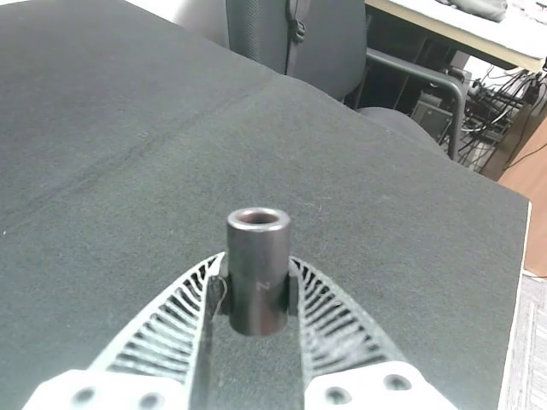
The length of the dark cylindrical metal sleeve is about 4.0 cm.
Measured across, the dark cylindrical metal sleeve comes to 1.8 cm.
